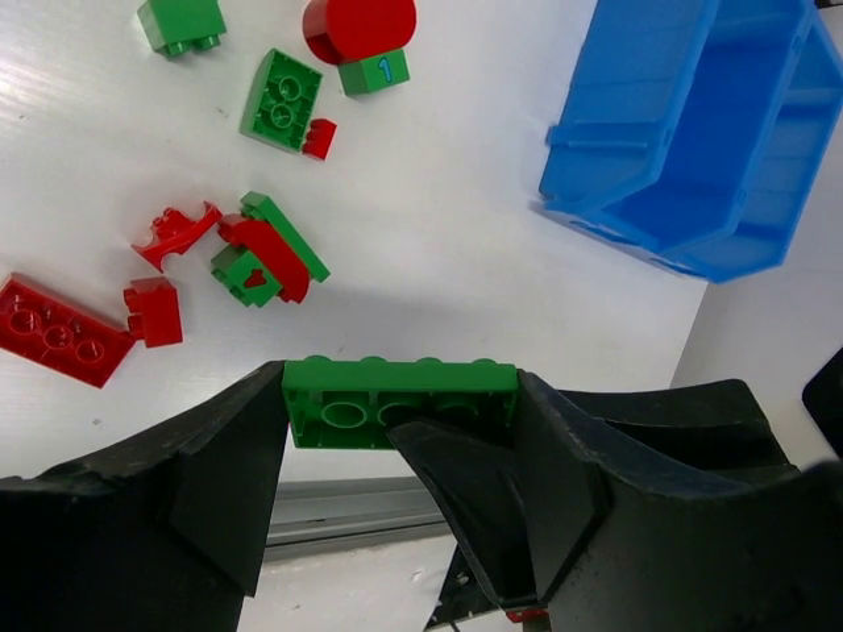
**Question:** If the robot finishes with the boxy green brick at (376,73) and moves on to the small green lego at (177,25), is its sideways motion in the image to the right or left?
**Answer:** left

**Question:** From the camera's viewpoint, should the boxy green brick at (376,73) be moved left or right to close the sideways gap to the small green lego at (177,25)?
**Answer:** left

